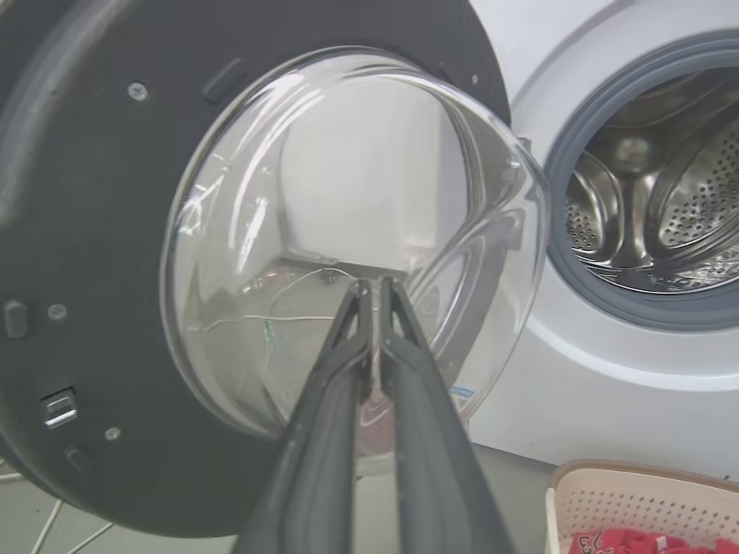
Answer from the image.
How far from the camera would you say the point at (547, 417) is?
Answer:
58.2cm
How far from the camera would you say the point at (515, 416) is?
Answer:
60.6cm
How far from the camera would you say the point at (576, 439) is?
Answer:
58.0cm
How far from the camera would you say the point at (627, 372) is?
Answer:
50.7cm
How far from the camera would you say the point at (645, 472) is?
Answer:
47.7cm
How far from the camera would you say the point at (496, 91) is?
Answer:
34.7cm
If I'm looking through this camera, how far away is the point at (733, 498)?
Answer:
44.1cm
